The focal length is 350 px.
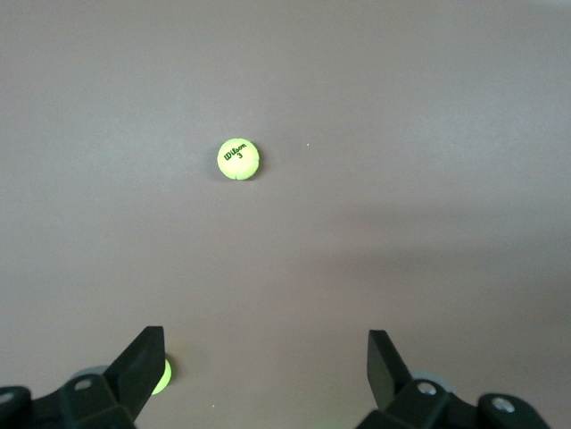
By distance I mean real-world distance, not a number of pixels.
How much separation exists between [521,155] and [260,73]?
490mm

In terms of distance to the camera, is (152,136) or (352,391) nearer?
(152,136)

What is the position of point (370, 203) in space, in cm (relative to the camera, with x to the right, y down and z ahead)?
(14.9, -2.7, 62.6)

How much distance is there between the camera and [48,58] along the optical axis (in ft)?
1.919

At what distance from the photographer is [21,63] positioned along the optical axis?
23.04 inches

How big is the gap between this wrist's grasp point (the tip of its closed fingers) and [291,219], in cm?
46.6

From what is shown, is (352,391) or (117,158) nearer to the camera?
(117,158)

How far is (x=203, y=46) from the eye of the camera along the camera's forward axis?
58.7 cm

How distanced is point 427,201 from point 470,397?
39.9cm

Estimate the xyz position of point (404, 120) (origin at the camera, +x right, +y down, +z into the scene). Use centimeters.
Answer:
(20.5, -17.3, 60.9)

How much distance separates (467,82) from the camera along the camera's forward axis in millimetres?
603

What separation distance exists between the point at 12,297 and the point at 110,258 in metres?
0.197

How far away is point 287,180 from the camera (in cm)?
61.8

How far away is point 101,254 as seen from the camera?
627mm

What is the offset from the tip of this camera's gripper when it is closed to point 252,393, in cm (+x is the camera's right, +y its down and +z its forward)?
(-5.8, 27.7, 50.2)

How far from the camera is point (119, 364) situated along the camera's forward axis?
116 millimetres

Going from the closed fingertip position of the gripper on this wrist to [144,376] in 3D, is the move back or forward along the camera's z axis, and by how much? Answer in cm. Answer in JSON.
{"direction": "back", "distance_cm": 3.2}

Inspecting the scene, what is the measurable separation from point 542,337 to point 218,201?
0.673 metres

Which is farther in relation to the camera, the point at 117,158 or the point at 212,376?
the point at 212,376

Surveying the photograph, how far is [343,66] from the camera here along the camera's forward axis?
23.44 inches

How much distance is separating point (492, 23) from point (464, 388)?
673 mm

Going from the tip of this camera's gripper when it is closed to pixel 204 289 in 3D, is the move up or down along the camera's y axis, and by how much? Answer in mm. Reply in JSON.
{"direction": "down", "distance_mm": 68}

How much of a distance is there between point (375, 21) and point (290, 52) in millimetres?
154

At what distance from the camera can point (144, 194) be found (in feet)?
2.020

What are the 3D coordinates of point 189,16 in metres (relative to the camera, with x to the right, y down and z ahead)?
(-0.167, -0.341, 0.581)
